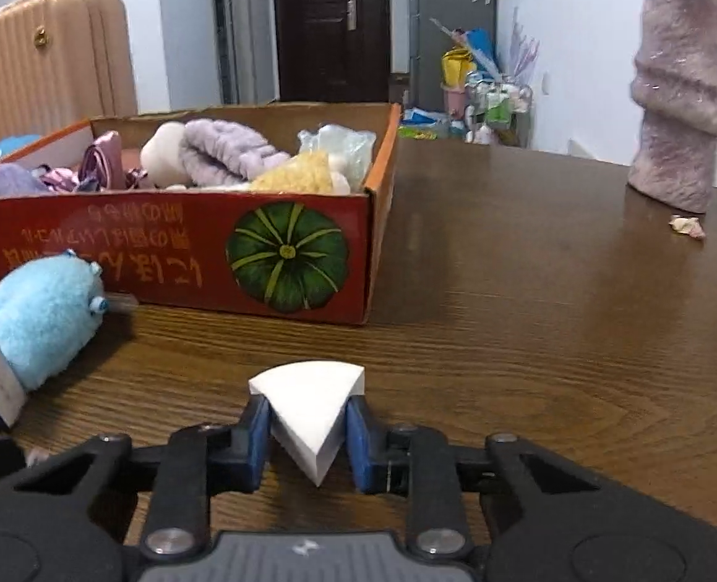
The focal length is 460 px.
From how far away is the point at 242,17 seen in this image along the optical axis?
10.932 ft

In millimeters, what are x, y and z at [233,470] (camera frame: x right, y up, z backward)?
(-26, -38, -89)

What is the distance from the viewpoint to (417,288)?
26.0 centimetres

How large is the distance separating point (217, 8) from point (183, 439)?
12.579 feet

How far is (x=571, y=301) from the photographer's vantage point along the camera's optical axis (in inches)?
9.93

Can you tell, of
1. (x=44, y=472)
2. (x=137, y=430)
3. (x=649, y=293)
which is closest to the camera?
(x=44, y=472)

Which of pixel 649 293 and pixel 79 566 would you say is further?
pixel 649 293

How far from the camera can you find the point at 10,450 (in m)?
0.11

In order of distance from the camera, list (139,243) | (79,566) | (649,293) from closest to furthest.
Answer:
(79,566) < (139,243) < (649,293)

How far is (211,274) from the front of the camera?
0.22 metres

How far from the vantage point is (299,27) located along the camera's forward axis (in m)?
4.00

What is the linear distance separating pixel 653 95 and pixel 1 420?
575 millimetres

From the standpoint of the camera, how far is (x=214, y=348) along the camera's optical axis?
21.1cm

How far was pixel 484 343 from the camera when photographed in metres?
0.22

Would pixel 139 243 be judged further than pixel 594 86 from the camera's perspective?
No

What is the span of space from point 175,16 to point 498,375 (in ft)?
9.91

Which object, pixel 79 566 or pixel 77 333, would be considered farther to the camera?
pixel 77 333

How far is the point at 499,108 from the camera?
171.5cm

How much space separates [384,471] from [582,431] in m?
0.12

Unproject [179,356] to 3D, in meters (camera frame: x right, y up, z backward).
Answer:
(-0.084, -0.031, -0.206)

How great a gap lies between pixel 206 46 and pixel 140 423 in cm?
336.4

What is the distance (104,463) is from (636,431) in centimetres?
19.8

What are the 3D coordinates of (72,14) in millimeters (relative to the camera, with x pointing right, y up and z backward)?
(-321, 329, -386)
